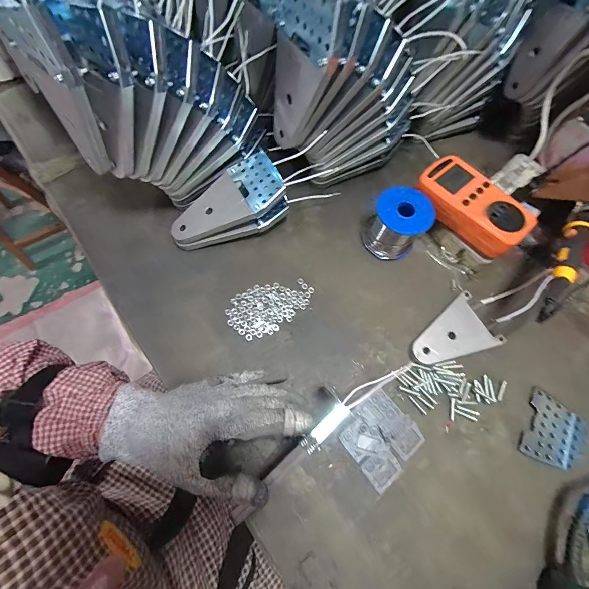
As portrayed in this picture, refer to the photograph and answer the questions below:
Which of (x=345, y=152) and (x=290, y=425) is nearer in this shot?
(x=290, y=425)

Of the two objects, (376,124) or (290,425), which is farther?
(376,124)

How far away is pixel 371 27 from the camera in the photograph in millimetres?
252

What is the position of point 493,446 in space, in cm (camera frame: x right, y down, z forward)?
(20.1, 15.4, 30.5)

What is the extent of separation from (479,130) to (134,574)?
2.203ft

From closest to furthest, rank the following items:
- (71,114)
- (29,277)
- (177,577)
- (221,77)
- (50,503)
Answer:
(50,503)
(71,114)
(221,77)
(177,577)
(29,277)

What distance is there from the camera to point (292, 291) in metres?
0.352

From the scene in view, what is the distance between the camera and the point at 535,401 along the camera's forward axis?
32.0 cm

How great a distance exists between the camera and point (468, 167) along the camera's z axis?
357mm

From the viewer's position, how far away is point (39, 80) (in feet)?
0.774

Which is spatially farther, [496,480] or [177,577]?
[177,577]

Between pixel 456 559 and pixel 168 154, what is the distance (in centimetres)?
46.4

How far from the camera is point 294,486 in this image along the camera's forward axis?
27.7cm

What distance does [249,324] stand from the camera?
13.10 inches

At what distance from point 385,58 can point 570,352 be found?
372 millimetres

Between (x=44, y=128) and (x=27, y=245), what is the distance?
3.062 ft

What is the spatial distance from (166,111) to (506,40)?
0.390 m

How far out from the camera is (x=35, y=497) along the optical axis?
0.215m

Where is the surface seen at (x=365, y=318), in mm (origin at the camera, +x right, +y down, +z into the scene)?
(82, 27, 347)

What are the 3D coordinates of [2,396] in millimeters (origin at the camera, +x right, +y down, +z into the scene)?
(-253, 88, 261)

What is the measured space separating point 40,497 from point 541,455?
1.427 feet

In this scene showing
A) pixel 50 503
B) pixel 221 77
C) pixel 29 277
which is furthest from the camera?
pixel 29 277

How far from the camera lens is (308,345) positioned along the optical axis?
1.094ft
